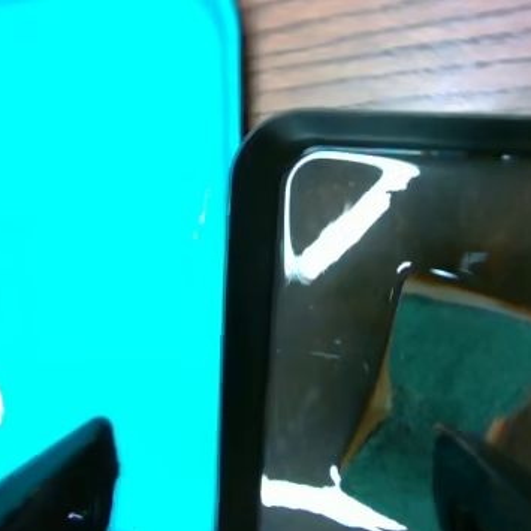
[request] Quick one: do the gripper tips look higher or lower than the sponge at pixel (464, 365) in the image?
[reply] Lower
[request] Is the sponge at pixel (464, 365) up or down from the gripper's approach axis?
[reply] Down
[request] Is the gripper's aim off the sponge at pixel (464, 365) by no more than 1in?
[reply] No
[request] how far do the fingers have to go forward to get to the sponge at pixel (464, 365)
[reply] 2.7in
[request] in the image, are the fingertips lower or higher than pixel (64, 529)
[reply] Higher
